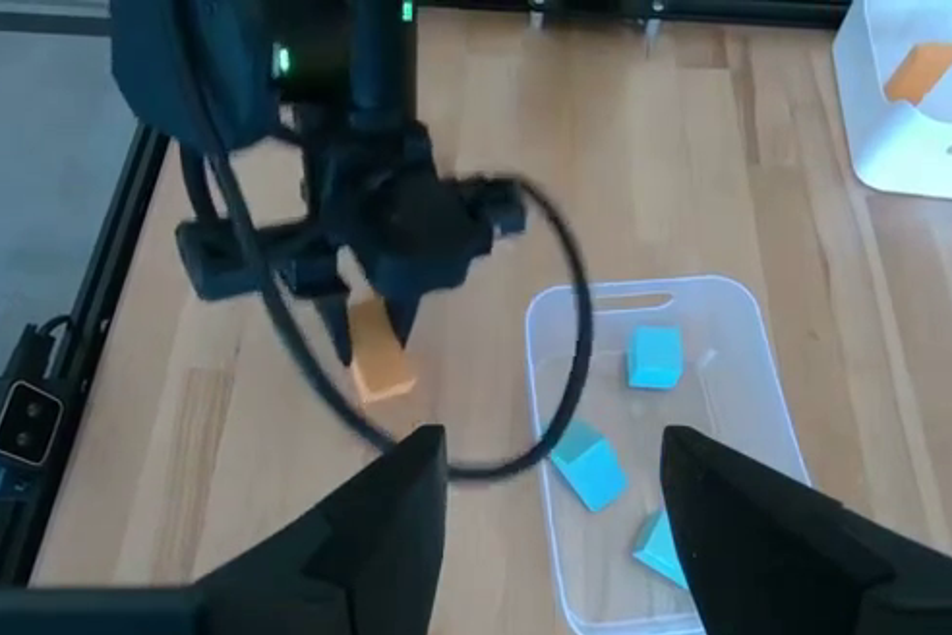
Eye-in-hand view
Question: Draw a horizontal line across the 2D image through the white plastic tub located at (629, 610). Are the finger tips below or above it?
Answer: The finger tips appear above the white plastic tub located at (629, 610) in the 2D image.

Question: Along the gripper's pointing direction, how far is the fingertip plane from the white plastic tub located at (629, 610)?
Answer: Something like 19.8cm.

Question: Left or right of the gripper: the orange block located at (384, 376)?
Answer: The orange block located at (384, 376)? left.

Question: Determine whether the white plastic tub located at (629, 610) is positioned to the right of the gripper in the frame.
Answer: yes

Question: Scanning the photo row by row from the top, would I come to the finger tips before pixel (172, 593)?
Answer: Yes.

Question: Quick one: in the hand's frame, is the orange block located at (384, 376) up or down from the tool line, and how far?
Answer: The gripper should go 9.6cm down.

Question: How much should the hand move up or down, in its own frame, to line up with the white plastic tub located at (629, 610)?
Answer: It's 22.6cm down in the gripper's frame.

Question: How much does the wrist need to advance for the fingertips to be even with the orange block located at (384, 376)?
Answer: Estimated 25.1cm.

